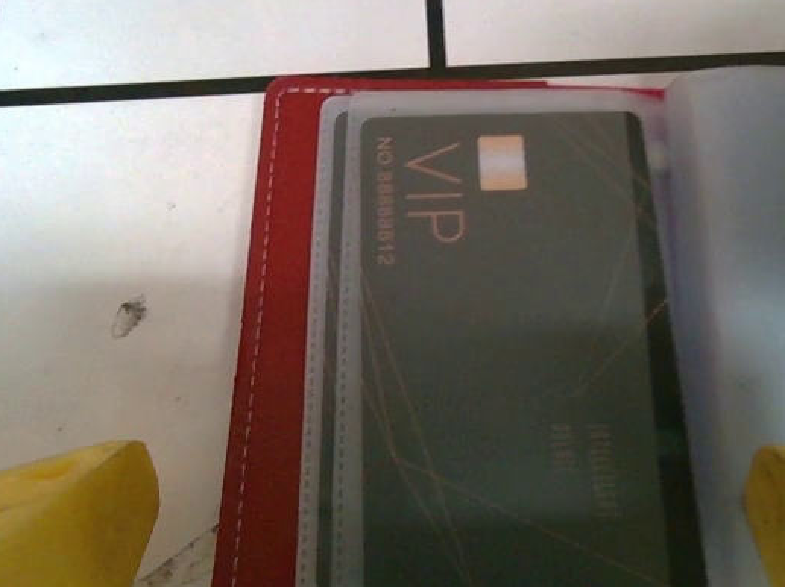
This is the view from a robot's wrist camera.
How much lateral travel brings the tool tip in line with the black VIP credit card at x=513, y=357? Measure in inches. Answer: right: 0.4 inches
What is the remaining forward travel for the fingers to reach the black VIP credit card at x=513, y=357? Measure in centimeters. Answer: 1.3 centimeters
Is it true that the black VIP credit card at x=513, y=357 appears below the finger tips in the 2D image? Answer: no
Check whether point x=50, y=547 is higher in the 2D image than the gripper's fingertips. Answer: no
